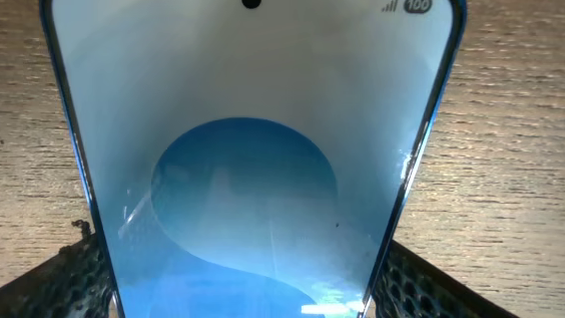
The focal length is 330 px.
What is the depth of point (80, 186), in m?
0.09
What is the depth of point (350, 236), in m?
0.08
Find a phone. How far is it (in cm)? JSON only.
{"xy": [252, 73], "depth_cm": 6.5}
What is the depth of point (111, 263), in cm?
8.8
